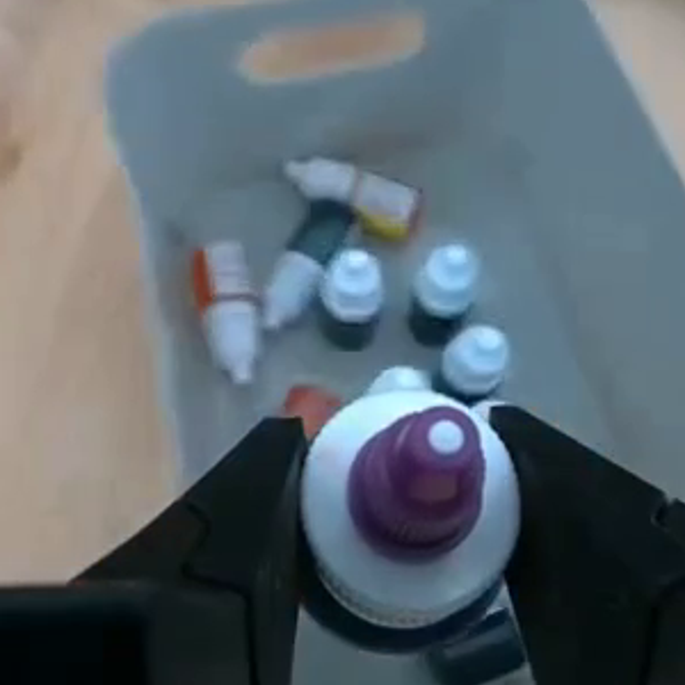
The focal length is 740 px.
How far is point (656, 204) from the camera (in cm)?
18.9
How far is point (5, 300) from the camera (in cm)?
25.3
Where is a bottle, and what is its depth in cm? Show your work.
Location: (218, 263)
Edge pixels: (213, 242), (244, 383)
Size in the image = sqrt((244 - 213)^2 + (383 - 242)^2) = 144 px
True size ≈ 4.8 cm
Depth = focal length * true size / size in the image = 740 * 4.8 / 144 = 24.7 cm
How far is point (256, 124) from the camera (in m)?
0.231
